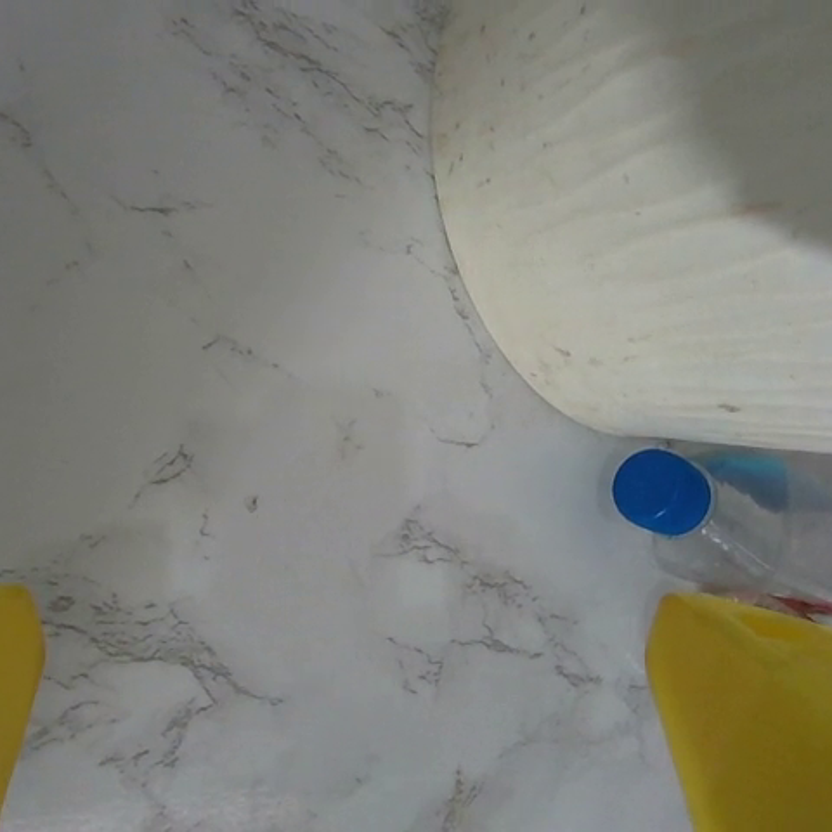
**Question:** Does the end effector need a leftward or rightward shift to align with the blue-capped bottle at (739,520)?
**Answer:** right

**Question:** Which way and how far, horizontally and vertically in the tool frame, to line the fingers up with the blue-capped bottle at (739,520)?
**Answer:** right 16.5 centimetres, down 10.6 centimetres

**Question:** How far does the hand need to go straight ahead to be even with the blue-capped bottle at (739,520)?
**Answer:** 15.8 centimetres

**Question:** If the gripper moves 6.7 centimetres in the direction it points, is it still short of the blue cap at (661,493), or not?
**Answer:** yep

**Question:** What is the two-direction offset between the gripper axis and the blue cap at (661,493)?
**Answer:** right 11.7 centimetres, down 7.7 centimetres

